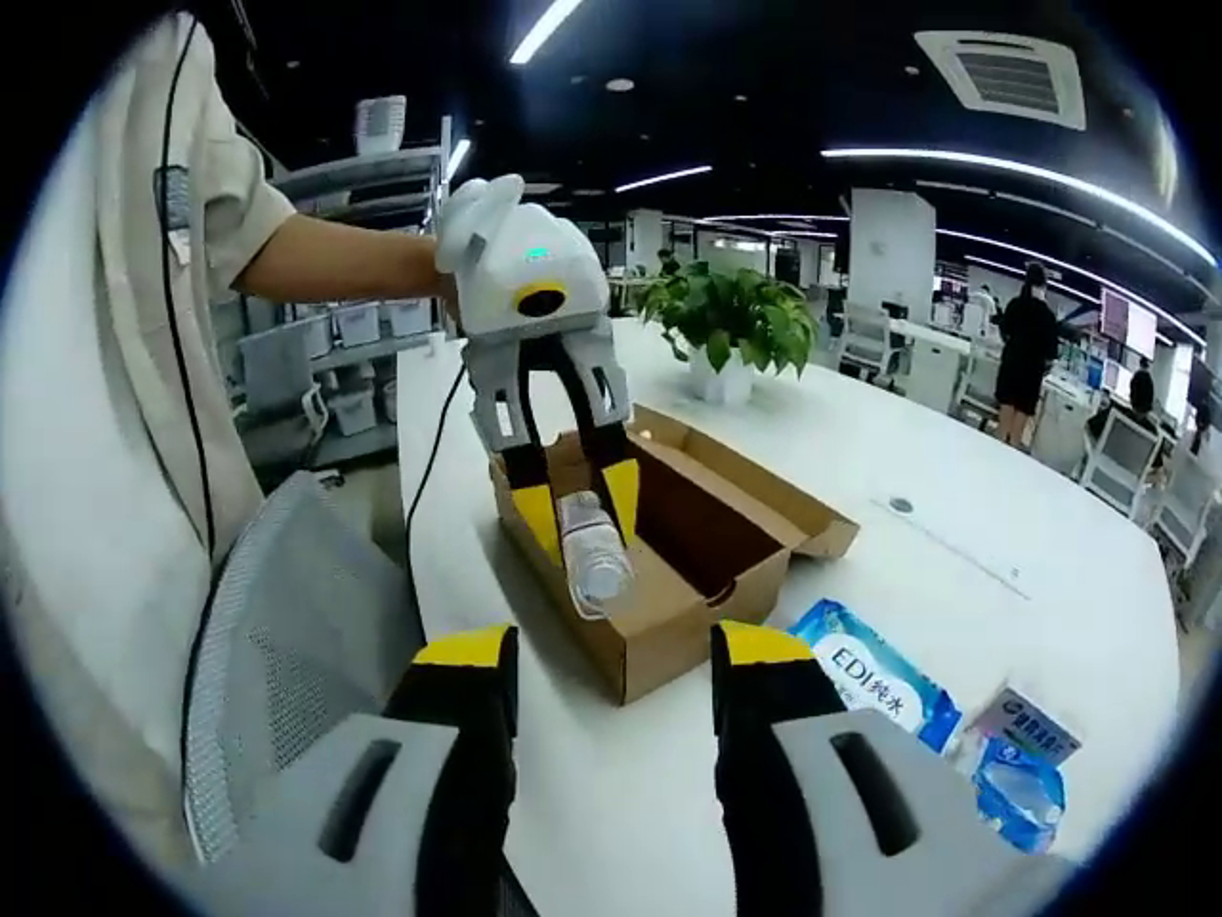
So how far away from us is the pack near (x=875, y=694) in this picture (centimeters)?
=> About 20.3cm
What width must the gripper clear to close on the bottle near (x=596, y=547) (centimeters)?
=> About 2.6cm
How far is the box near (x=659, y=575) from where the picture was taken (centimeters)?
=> About 38.4cm
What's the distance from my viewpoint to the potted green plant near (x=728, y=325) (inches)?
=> About 27.9in
